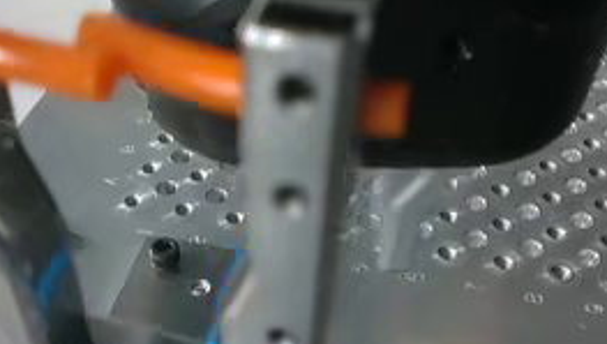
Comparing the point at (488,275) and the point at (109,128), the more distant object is the point at (109,128).
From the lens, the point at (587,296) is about 247 mm away.
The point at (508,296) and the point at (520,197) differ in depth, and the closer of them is the point at (508,296).
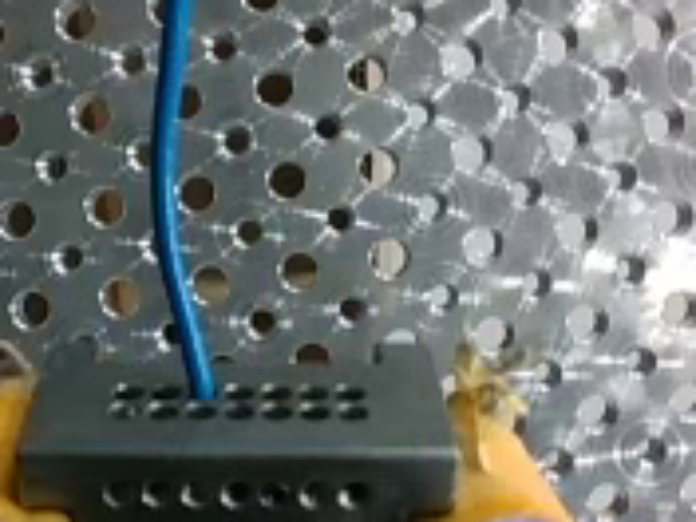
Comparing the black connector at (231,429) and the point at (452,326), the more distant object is the point at (452,326).
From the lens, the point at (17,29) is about 257 mm away.
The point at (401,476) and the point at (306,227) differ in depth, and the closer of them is the point at (401,476).
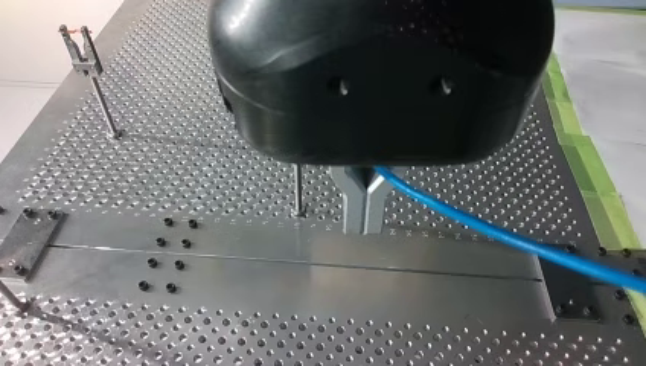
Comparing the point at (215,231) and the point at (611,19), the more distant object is the point at (611,19).
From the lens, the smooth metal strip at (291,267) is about 536 mm away.
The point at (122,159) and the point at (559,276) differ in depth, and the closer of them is the point at (559,276).
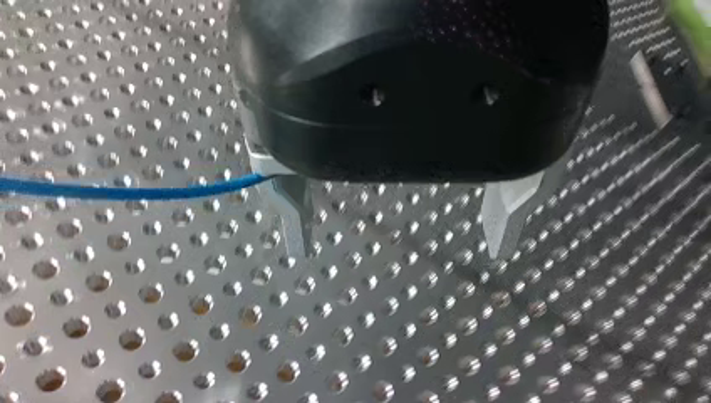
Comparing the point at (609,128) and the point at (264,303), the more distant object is the point at (609,128).
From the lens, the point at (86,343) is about 188 mm away.
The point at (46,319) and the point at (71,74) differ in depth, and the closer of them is the point at (46,319).
